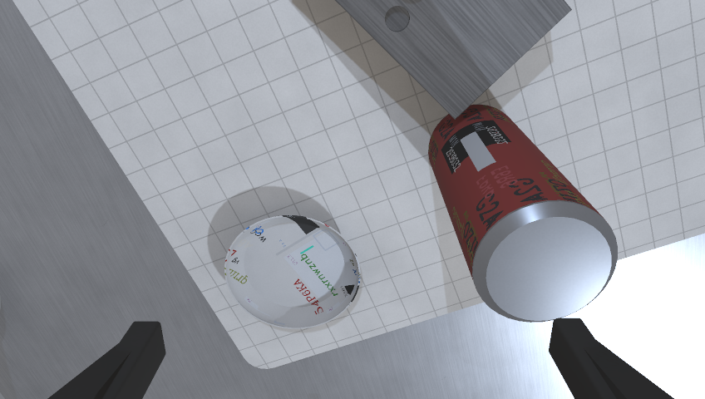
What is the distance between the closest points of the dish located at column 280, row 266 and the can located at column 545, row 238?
68 mm
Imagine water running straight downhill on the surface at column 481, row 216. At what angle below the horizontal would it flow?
90 deg
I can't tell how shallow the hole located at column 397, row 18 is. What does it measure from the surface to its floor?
4 mm
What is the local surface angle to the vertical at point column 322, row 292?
90 deg
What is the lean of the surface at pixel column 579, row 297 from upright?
90 deg
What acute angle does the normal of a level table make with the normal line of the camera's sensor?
26 deg
